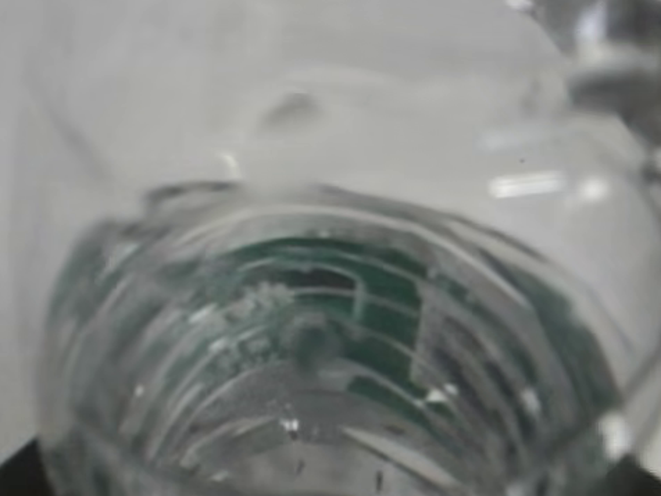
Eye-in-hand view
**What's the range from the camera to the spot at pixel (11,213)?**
22.4 cm

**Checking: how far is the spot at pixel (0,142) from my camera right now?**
25.1 cm

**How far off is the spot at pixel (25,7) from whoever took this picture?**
33.8 cm

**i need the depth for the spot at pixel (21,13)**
33.3 cm

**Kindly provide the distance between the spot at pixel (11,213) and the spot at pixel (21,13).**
16.1 cm

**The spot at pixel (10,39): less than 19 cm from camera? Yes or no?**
No

